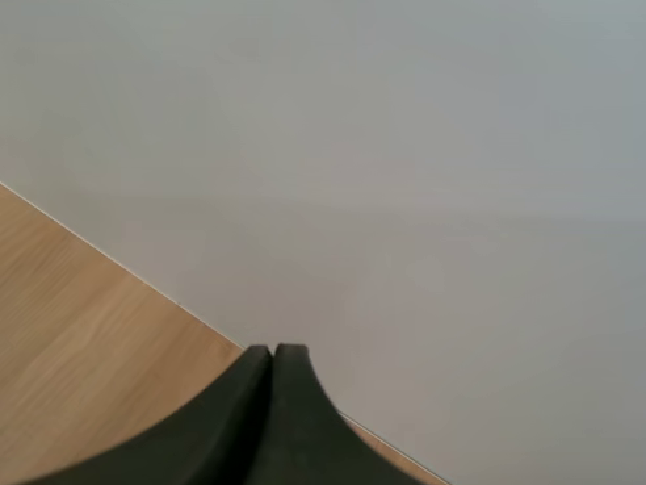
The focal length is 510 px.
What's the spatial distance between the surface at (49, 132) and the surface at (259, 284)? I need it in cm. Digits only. 23.6
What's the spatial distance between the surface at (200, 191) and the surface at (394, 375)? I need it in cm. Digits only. 23.7
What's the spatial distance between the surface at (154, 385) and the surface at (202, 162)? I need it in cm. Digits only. 23.5
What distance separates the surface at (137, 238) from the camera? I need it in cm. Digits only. 51.2
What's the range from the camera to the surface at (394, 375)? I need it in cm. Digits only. 46.6
